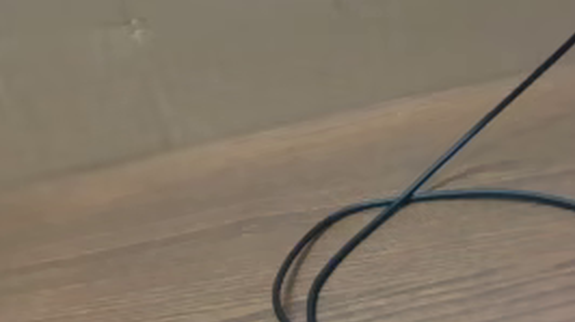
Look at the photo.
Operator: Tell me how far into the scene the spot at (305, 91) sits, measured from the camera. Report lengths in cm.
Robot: 63.0cm
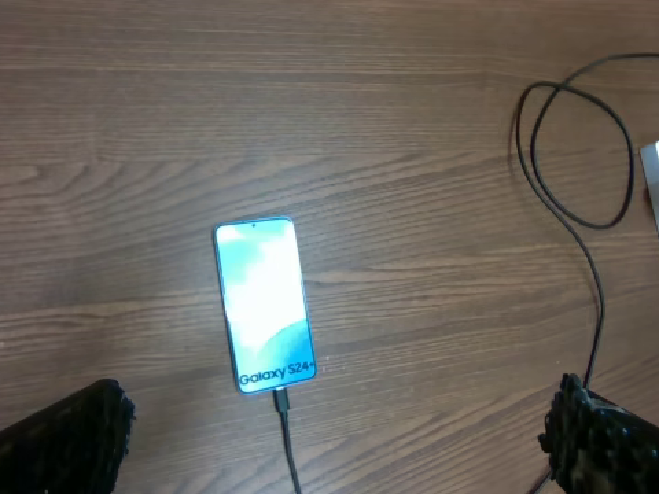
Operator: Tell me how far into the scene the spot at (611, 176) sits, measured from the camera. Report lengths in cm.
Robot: 58.7cm
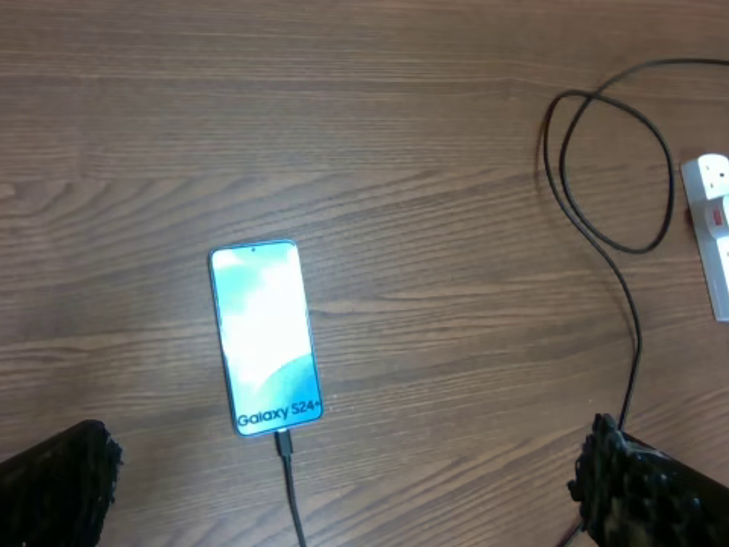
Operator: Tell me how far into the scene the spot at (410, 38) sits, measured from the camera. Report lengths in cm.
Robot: 51.9cm
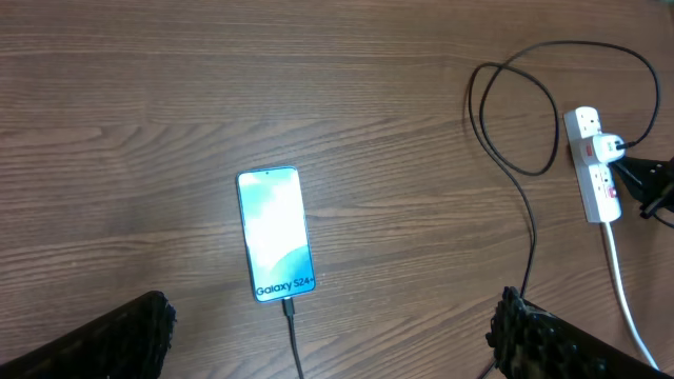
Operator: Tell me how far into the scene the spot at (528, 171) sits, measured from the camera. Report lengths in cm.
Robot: 57.9cm
